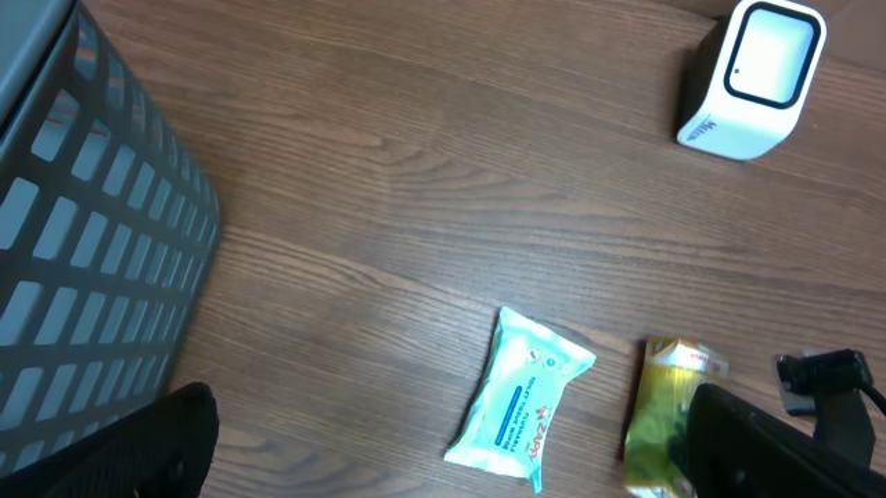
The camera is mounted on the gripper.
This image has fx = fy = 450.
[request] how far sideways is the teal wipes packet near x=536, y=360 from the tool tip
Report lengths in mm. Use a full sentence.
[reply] The lateral move that lines the hand up with the teal wipes packet near x=536, y=360 is 75 mm to the right.
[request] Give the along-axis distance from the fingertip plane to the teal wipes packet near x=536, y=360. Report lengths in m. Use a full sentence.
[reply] Along the gripper's pointing direction, the teal wipes packet near x=536, y=360 lies ahead of the fingertips by 0.22 m.
